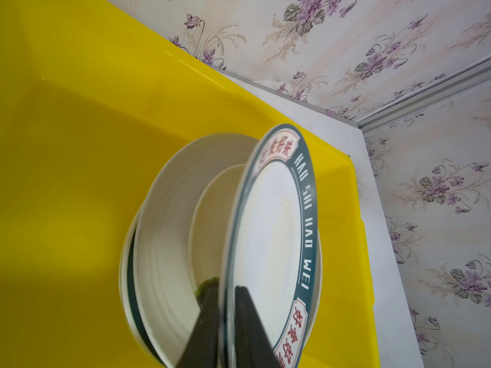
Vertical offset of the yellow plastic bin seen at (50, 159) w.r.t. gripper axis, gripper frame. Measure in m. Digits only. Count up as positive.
0.024
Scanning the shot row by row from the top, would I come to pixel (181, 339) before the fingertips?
no
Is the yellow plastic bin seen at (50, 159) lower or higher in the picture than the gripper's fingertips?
higher
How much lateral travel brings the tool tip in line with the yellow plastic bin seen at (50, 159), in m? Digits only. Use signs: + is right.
-0.149
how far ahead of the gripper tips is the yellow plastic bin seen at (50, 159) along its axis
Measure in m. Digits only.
0.105
